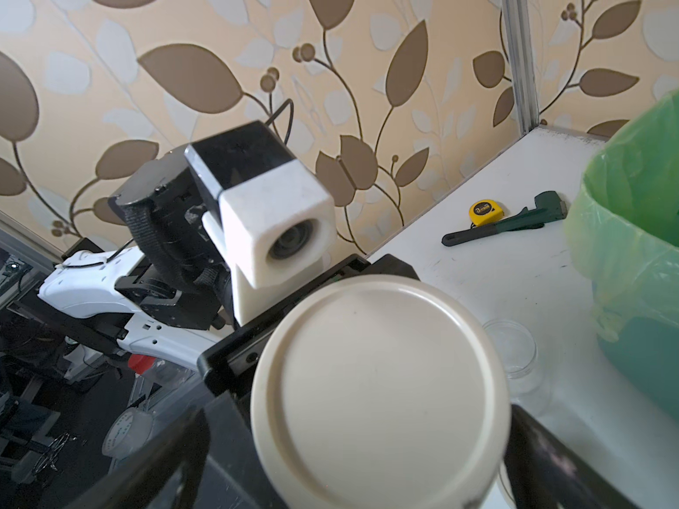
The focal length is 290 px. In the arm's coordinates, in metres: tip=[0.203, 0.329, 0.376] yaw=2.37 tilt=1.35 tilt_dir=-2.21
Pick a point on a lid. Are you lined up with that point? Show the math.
Lid: pixel (376, 397)
Spot straight below the gripper: (351, 423)
Error right in the image ≈ 0.011 m
Error up in the image ≈ 0.005 m
Image right, in the arm's axes = (cos(yaw), sin(yaw)) = (cos(2.37), sin(2.37)) = (-0.717, 0.697)
Image up, in the arm's axes = (-sin(yaw), cos(yaw)) = (-0.697, -0.717)
Move = error right · image right + error up · image up = 0.011 · (-0.717, 0.697) + 0.005 · (-0.697, -0.717) = (-0.011, 0.004) m
Goal = tip + move = (0.203, 0.329) + (-0.011, 0.004) = (0.192, 0.333) m
Length of the move = √((-0.011)² + 0.004²) = 0.012 m
Lined up (within 0.02 m)? 0.012 < 0.02, so yes
